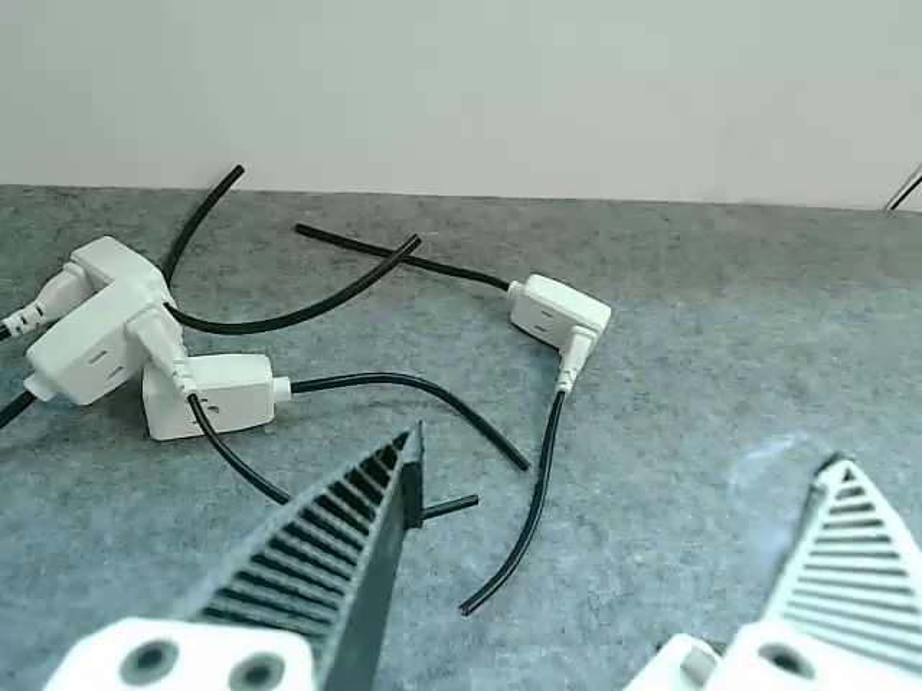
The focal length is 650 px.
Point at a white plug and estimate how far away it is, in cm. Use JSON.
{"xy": [555, 313], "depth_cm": 34.5}
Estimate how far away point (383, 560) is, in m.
0.102
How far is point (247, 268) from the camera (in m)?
0.353
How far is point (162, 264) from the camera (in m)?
0.341
